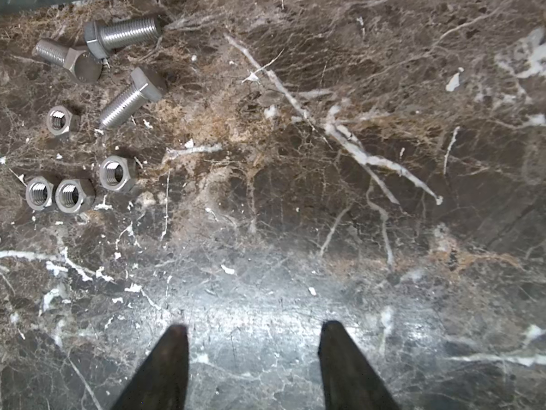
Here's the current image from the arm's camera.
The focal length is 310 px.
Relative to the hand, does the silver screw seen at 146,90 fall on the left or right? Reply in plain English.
To reach the silver screw seen at 146,90, the hand has to go left.
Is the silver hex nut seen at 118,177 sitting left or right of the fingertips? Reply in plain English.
Horizontally, the silver hex nut seen at 118,177 is offset from the gripper to the left.
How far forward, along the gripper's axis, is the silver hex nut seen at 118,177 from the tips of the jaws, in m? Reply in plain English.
The forward offset of the silver hex nut seen at 118,177 from the gripper's fingertips along the gripper's pointing direction is 0.141 m.
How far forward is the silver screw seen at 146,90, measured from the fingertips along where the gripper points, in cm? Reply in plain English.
Projected onto the approach axis, the distance from the fingertips to the silver screw seen at 146,90 comes to 14.4 cm.
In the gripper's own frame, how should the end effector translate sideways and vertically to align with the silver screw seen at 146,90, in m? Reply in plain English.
To line the gripper up with the silver screw seen at 146,90 in its own frame, it should move 0.074 m to the left and 0.035 m up.
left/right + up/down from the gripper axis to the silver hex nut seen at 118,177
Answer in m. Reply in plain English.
To line the gripper up with the silver hex nut seen at 118,177 in its own frame, it should move 0.103 m to the left and 0.026 m down.
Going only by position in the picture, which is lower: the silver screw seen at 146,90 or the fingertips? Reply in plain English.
The fingertips are lower in the picture.
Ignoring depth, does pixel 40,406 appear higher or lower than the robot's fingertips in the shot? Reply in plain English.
In the shot, pixel 40,406 appears lower than the robot's fingertips.
